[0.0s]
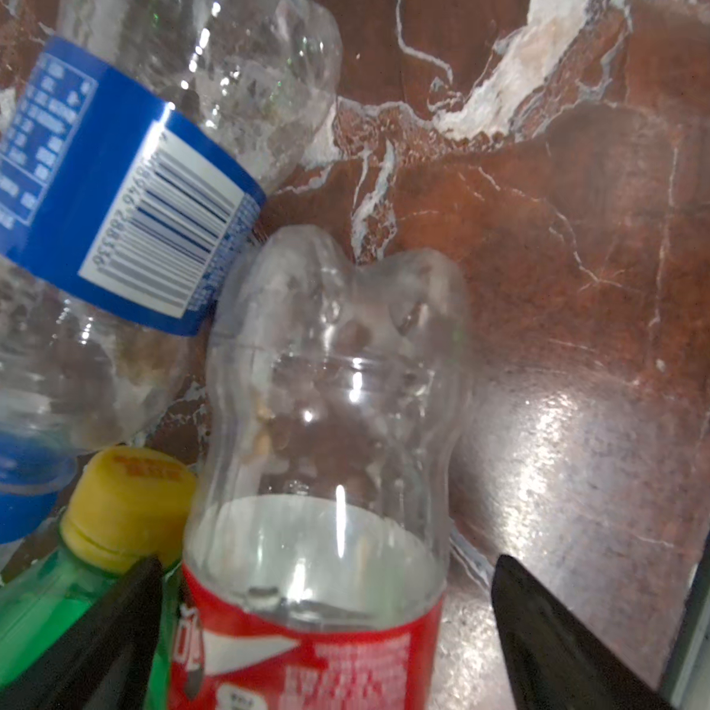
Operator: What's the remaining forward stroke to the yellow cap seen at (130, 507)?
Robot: 0.008 m
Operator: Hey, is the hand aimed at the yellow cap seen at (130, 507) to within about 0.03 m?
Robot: No
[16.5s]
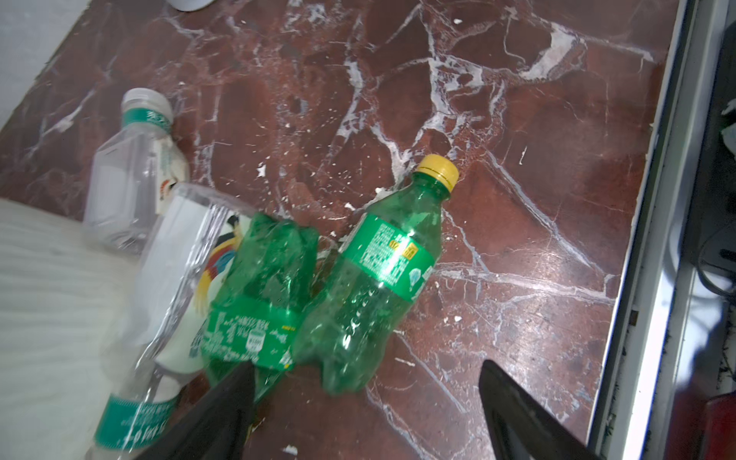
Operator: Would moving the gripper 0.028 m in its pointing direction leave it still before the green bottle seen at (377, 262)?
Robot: Yes
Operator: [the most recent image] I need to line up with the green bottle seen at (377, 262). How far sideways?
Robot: Right 0.009 m
